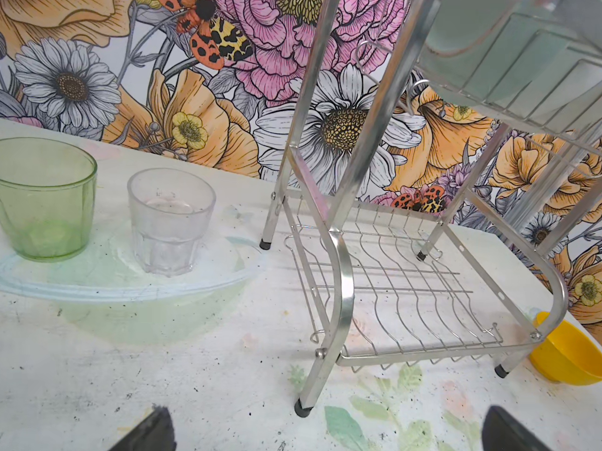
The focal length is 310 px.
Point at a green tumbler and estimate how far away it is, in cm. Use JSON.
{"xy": [38, 174], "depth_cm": 31.6}
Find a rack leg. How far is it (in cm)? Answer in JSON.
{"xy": [423, 252], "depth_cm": 60.1}
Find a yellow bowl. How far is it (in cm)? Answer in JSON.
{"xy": [557, 364], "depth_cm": 44.4}
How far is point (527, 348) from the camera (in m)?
0.38
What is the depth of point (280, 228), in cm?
51.0
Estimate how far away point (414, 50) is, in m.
0.19
